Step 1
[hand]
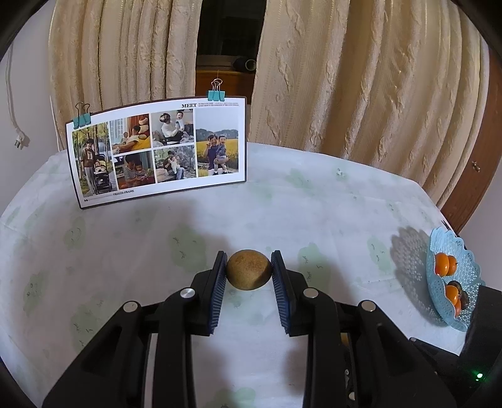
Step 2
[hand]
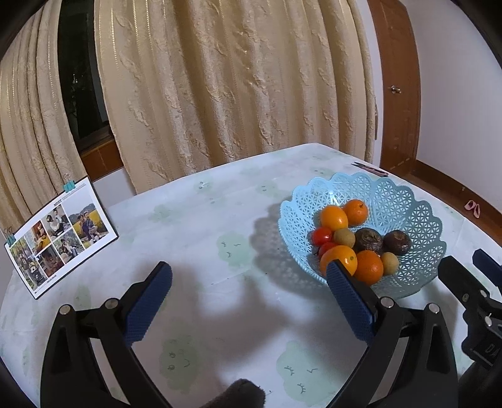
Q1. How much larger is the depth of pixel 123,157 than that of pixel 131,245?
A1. About 7.4 inches

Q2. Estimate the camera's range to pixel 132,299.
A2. About 2.6 inches

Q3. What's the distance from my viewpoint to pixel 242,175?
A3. About 17.6 inches

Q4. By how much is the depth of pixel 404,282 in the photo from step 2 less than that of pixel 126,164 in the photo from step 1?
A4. 3.7 inches

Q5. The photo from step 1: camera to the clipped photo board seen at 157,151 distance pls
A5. About 9.9 inches

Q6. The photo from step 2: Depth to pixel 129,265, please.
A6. About 10.2 inches

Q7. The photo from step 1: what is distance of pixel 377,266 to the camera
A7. About 8.7 inches

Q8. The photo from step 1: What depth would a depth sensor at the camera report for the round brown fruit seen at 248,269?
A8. About 4.3 inches

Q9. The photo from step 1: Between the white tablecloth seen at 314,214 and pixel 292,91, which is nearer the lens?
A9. The white tablecloth seen at 314,214

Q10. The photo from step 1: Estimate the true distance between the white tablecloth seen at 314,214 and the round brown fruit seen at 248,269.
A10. About 8.2 inches

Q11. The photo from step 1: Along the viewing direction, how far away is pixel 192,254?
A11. About 8.3 inches

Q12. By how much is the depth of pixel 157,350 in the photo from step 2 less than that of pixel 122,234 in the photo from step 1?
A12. 2.6 inches

